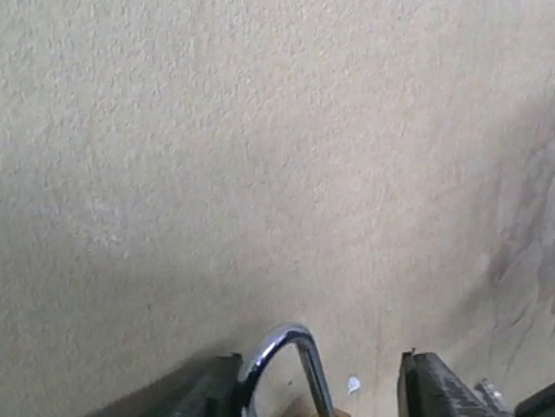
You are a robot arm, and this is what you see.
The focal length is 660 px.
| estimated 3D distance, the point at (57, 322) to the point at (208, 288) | 3.3 cm |
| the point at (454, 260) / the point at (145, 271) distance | 11.3 cm |
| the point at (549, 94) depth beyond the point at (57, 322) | 11.3 cm |
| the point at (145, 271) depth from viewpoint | 13.6 cm |
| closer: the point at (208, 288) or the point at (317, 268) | the point at (208, 288) |
